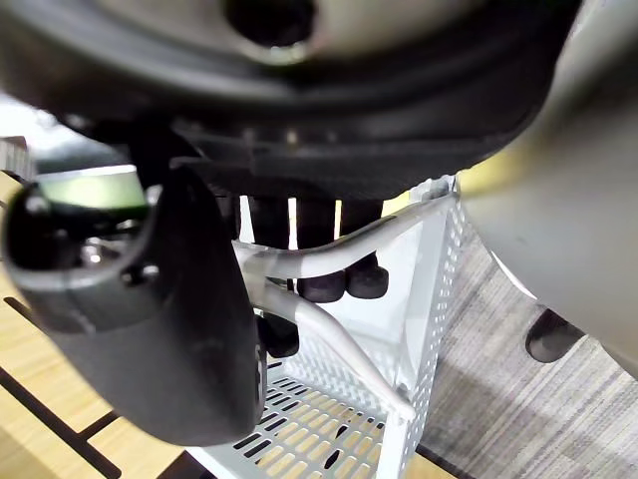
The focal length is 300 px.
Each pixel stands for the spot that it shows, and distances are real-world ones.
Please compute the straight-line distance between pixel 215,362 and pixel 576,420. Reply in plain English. Going straight from pixel 215,362 to pixel 576,420 covers 80.9 cm.
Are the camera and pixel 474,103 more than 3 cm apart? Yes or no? yes
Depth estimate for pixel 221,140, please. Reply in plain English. In camera coordinates, pixel 221,140 has a depth of 4.8 cm.
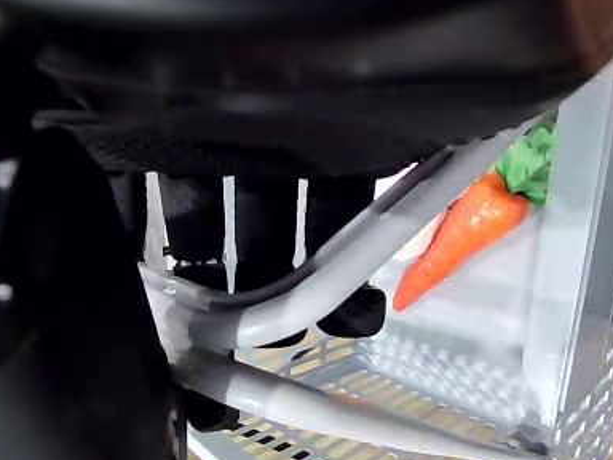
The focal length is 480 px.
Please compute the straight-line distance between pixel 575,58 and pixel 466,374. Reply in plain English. Going straight from pixel 575,58 to pixel 466,374 covers 34.8 cm.
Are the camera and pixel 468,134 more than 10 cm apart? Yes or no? no
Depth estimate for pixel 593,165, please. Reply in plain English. In camera coordinates, pixel 593,165 has a depth of 15.2 cm.
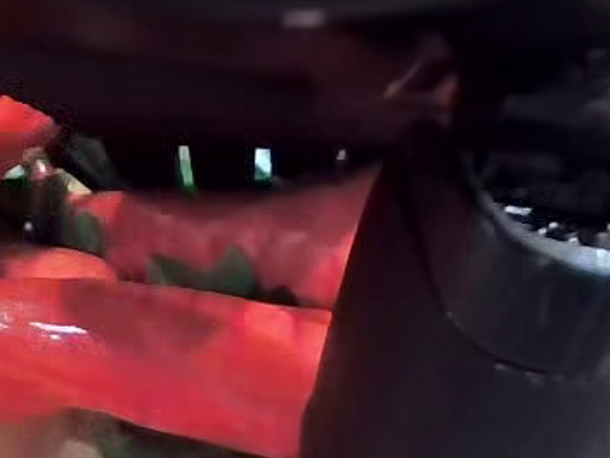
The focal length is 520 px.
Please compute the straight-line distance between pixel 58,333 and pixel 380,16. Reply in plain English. Going straight from pixel 58,333 to pixel 380,16 covers 6.3 cm.
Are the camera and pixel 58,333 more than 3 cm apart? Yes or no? yes
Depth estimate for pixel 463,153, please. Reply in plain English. In camera coordinates, pixel 463,153 has a depth of 5.2 cm.
